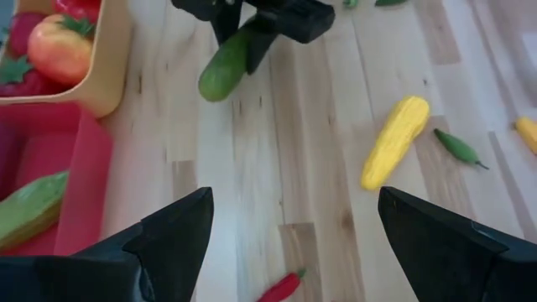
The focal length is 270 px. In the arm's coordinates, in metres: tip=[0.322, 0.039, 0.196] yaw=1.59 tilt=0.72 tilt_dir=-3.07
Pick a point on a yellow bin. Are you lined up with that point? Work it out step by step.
Yellow bin: pixel (97, 93)
Where the gripper would land, going straight down: (289, 238)
Error right in the picture ≈ -0.213 m
Error up in the picture ≈ 0.152 m
Picture right, in the arm's axes = (cos(yaw), sin(yaw)) = (cos(1.59), sin(1.59)) = (-0.019, 1.000)
Picture up, in the arm's axes = (-sin(yaw), cos(yaw)) = (-1.000, -0.019)
Move = error right × picture right + error up × picture up = -0.213 × (-0.019, 1.000) + 0.152 × (-1.000, -0.019) = (-0.148, -0.216) m
Goal = tip + move = (0.322, 0.039) + (-0.148, -0.216) = (0.174, -0.177) m
Distance to move = √((-0.148)² + (-0.216)²) = 0.262 m
Lined up (within 0.02 m)? 0.262 ≥ 0.02, so no
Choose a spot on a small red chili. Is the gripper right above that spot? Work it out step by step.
Small red chili: pixel (282, 289)
Where the gripper would land, going straight down: (289, 238)
Error right in the picture ≈ -0.008 m
Error up in the picture ≈ -0.050 m
Picture right, in the arm's axes = (cos(yaw), sin(yaw)) = (cos(1.59), sin(1.59)) = (-0.019, 1.000)
Picture up, in the arm's axes = (-sin(yaw), cos(yaw)) = (-1.000, -0.019)
Move = error right × picture right + error up × picture up = -0.008 × (-0.019, 1.000) + (-0.050) × (-1.000, -0.019) = (0.050, -0.007) m
Goal = tip + move = (0.322, 0.039) + (0.050, -0.007) = (0.372, 0.032) m
Distance to move = √(0.050² + (-0.007)²) = 0.050 m
Lined up (within 0.02 m)? 0.050 ≥ 0.02, so no
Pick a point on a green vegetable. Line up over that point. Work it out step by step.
Green vegetable: pixel (457, 147)
Where the gripper would land, going straight down: (289, 238)
Error right in the picture ≈ 0.196 m
Error up in the picture ≈ 0.098 m
Picture right, in the arm's axes = (cos(yaw), sin(yaw)) = (cos(1.59), sin(1.59)) = (-0.019, 1.000)
Picture up, in the arm's axes = (-sin(yaw), cos(yaw)) = (-1.000, -0.019)
Move = error right × picture right + error up × picture up = 0.196 × (-0.019, 1.000) + 0.098 × (-1.000, -0.019) = (-0.102, 0.194) m
Goal = tip + move = (0.322, 0.039) + (-0.102, 0.194) = (0.220, 0.233) m
Distance to move = √((-0.102)² + 0.194²) = 0.219 m
Lined up before moving (within 0.02 m)? 0.219 ≥ 0.02, so no
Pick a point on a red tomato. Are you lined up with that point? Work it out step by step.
Red tomato: pixel (60, 47)
Where the gripper would land, going straight down: (289, 238)
Error right in the picture ≈ -0.237 m
Error up in the picture ≈ 0.186 m
Picture right, in the arm's axes = (cos(yaw), sin(yaw)) = (cos(1.59), sin(1.59)) = (-0.019, 1.000)
Picture up, in the arm's axes = (-sin(yaw), cos(yaw)) = (-1.000, -0.019)
Move = error right × picture right + error up × picture up = -0.237 × (-0.019, 1.000) + 0.186 × (-1.000, -0.019) = (-0.181, -0.241) m
Goal = tip + move = (0.322, 0.039) + (-0.181, -0.241) = (0.141, -0.202) m
Distance to move = √((-0.181)² + (-0.241)²) = 0.301 m
Lined up (within 0.02 m)? 0.301 ≥ 0.02, so no
